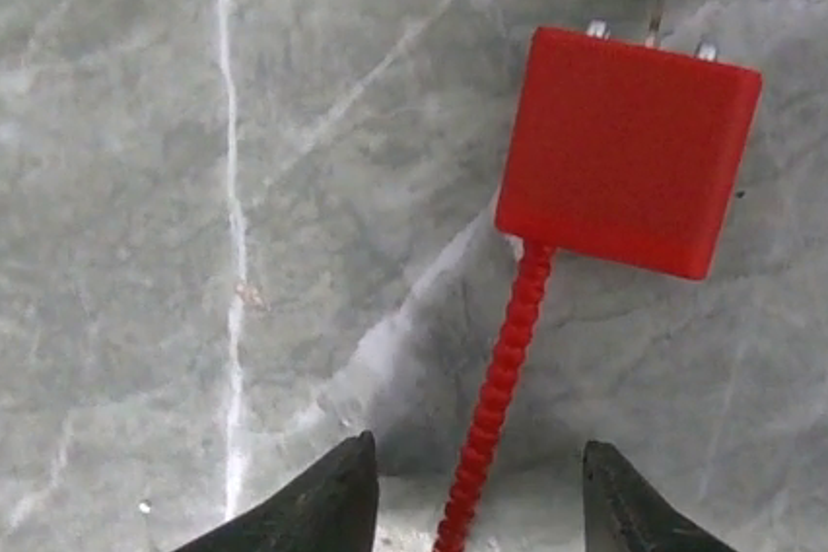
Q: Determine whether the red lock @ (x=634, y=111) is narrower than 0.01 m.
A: no
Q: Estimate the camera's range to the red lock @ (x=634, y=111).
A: 4.7 in
